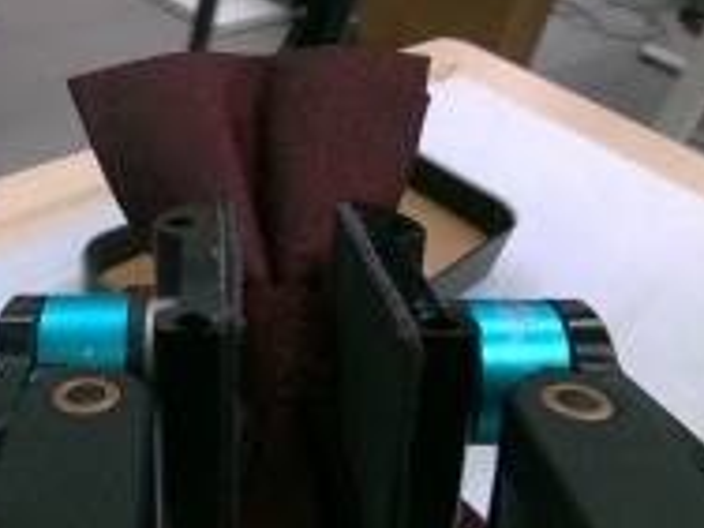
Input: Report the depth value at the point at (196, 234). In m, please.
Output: The camera is 0.096 m from the point at (196, 234).
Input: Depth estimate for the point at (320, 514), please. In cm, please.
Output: The point at (320, 514) sits about 9.7 cm away.
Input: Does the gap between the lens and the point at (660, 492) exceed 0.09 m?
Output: Nope
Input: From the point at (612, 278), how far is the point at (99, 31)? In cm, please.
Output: About 183.8 cm apart.
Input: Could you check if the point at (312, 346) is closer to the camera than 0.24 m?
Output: Yep
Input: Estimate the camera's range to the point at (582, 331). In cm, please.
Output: That's 8.9 cm.
